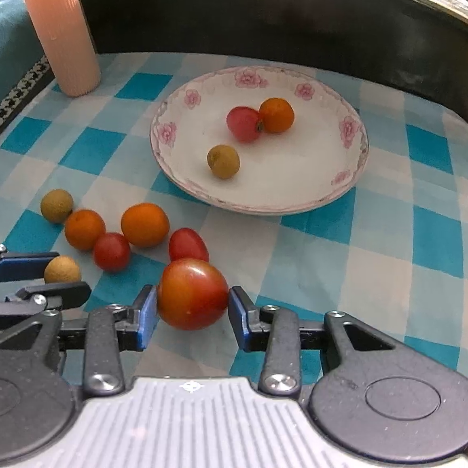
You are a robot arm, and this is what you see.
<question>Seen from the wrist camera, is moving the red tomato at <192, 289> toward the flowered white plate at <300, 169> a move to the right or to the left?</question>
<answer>Right</answer>
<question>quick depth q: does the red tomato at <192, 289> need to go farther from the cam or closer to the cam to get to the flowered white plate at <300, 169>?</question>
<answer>Farther</answer>
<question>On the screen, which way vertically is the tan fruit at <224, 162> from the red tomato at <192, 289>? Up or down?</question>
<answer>Up</answer>
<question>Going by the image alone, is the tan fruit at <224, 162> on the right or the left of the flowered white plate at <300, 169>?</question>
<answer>Left</answer>
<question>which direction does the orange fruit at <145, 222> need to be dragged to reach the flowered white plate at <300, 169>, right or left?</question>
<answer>Right</answer>
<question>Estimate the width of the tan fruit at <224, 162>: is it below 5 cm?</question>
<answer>Yes</answer>
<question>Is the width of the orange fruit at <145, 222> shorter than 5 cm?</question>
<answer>Yes</answer>
